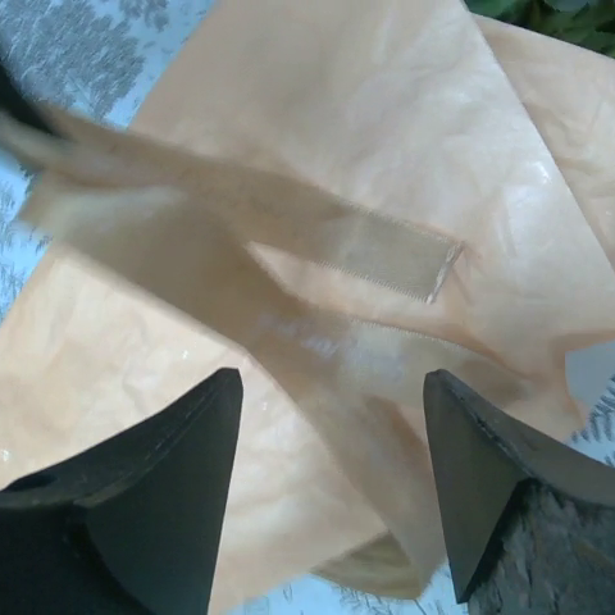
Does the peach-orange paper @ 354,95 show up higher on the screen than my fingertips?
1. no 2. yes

2.

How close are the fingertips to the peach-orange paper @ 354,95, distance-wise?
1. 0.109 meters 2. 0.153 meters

1.

